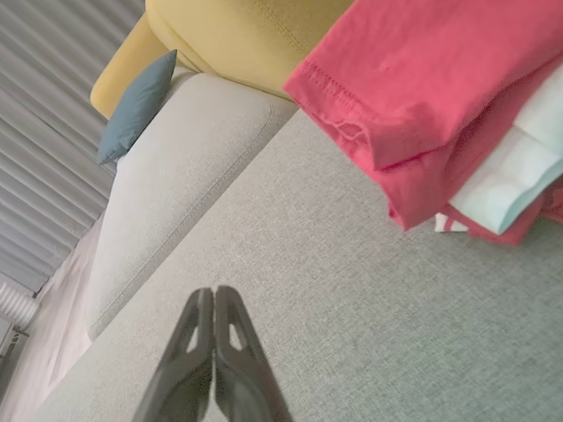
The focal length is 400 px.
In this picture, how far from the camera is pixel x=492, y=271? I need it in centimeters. 16.9 centimeters
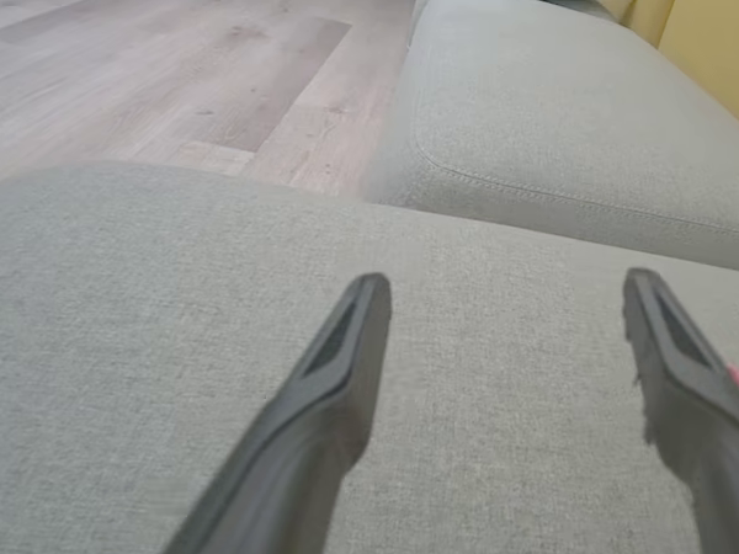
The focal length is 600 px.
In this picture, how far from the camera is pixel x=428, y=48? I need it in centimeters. 90.9 centimeters
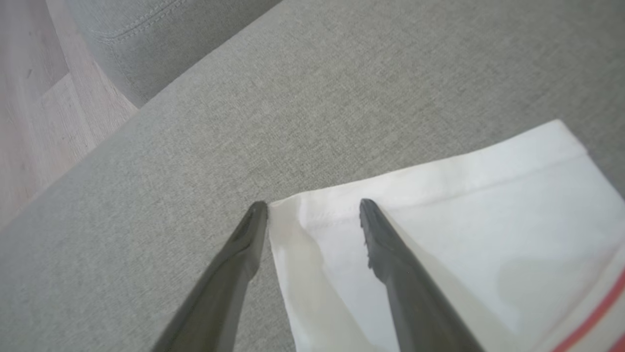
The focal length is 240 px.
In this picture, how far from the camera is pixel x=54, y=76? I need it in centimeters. 71.8 centimeters
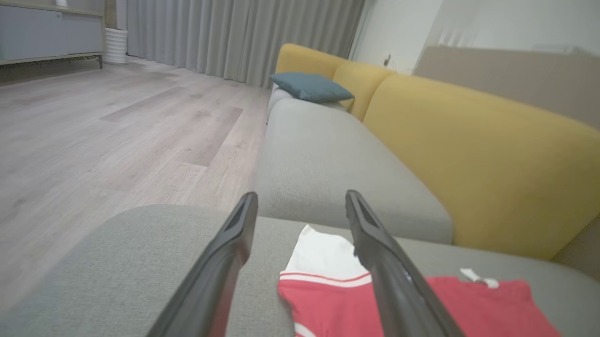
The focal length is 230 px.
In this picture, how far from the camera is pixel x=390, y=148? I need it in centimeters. 114.3 centimeters
